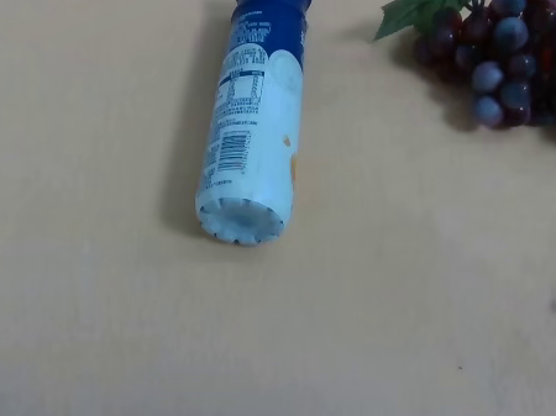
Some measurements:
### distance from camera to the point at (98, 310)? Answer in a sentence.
The range from the camera to the point at (98, 310) is 37.9 centimeters.

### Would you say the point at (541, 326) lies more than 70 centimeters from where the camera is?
no

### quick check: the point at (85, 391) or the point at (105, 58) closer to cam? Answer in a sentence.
Measured from the camera, the closer of the point at (85, 391) and the point at (105, 58) is the point at (85, 391).

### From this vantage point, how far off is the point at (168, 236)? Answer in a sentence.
Looking through the camera, the point at (168, 236) is about 40.4 centimeters away.

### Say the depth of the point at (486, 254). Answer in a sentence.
The z-distance from the camera to the point at (486, 254) is 41.5 centimeters.

